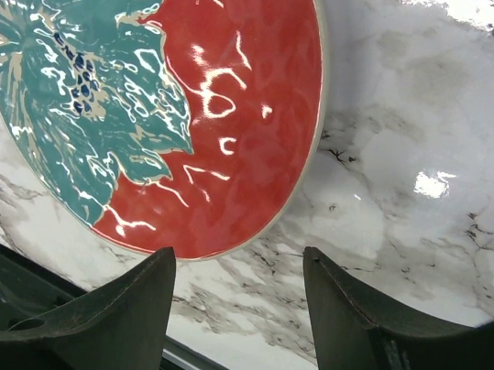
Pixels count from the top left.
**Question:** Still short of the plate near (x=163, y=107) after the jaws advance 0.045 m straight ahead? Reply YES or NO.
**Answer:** YES

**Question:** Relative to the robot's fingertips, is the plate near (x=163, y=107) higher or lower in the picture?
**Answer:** higher

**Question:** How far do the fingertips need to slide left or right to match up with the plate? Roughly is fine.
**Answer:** 0.04 m left

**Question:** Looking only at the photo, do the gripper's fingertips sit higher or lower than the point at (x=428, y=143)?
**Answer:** lower

